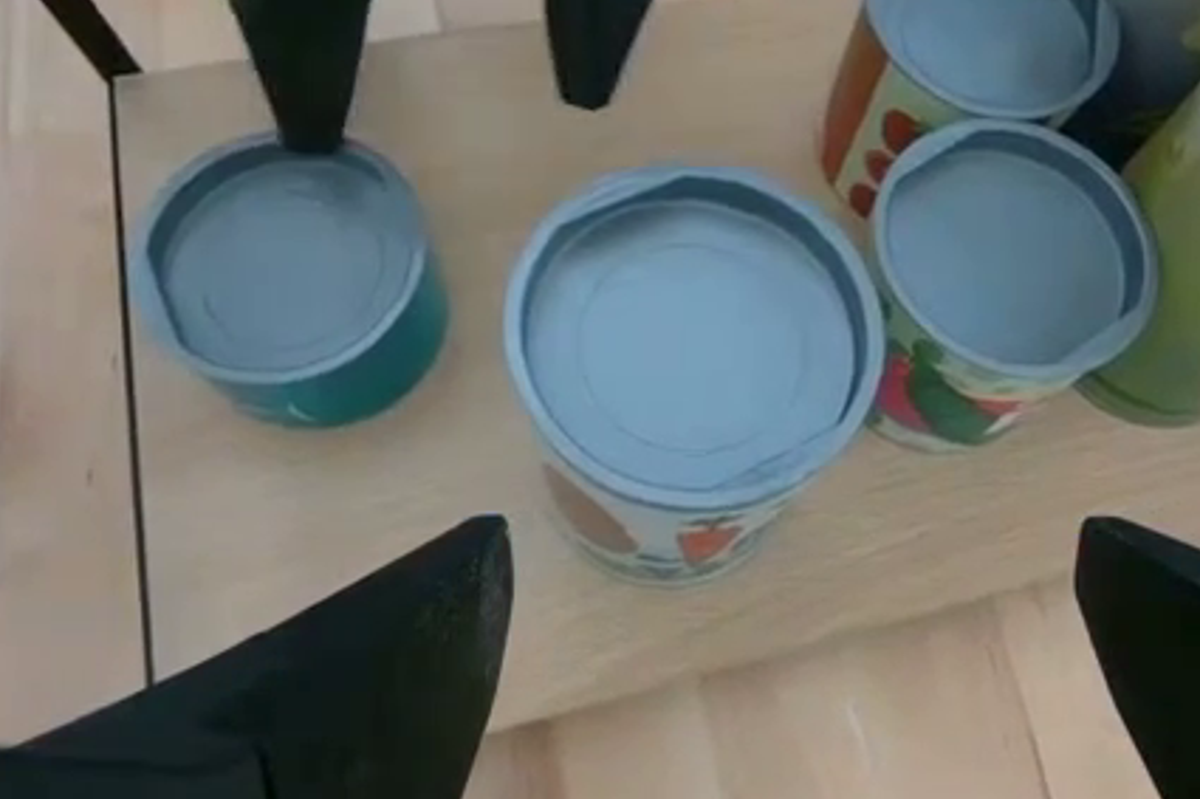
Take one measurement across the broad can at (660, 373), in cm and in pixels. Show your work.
True size ≈ 6.1 cm
Edge pixels: (531, 417), (876, 302)
Size in pixels = √((876 − 531)² + (417 − 302)²) = 364 px
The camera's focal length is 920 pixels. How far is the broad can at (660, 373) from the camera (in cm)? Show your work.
Depth = focal length × true size ÷ size in pixels = 920 × 6.1 ÷ 364 = 15.4 cm
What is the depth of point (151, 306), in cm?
19.2
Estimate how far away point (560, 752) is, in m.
0.242
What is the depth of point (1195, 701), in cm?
8.5
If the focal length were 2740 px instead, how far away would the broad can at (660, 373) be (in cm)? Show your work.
Depth = focal length × true size ÷ size in pixels = 2740 × 6.1 ÷ 364 = 45.9 cm
